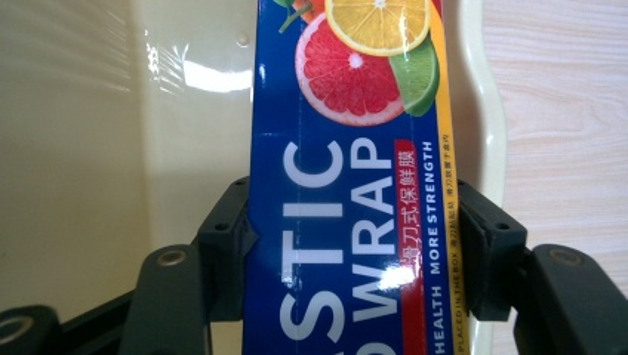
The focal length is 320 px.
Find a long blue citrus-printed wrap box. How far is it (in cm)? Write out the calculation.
Position in the image: (356, 289)
Edge pixels: (251, 177), (455, 177)
Size in the image = 455 - 251 = 204 px
Actual size ≈ 5.3 cm
Distance = focal length × actual size / size in the image = 320 × 5.3 / 204 = 8.3 cm
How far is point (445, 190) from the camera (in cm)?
8.2
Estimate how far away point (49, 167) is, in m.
0.125
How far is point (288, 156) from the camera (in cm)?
8.2
